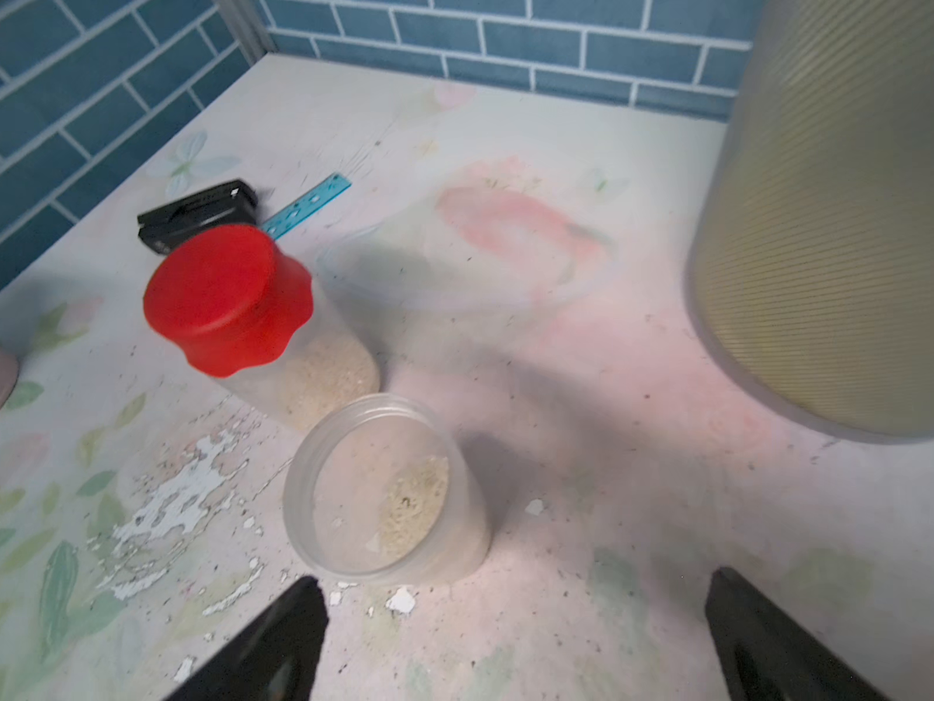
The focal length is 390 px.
how far do my fingers have to go to hit the red cap at [226, 298], each way
(in millimeters) Number only. Positive means right and down and forward. [-134, -31, +116]
